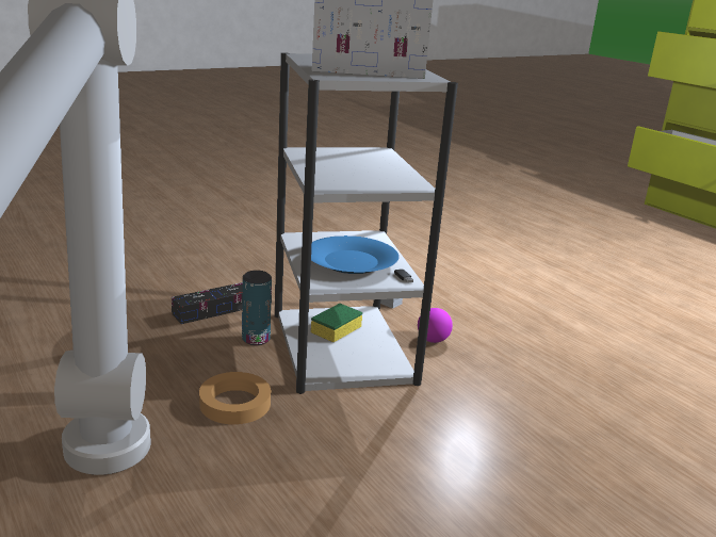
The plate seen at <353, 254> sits 1.30 m from the camera.
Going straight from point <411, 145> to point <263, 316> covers 1.67 m.
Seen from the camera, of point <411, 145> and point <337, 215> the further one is point <411, 145>.
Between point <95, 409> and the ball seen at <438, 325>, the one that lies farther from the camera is the ball seen at <438, 325>.
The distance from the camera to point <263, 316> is 1.32 m.
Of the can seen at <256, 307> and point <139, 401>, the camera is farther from the can seen at <256, 307>.
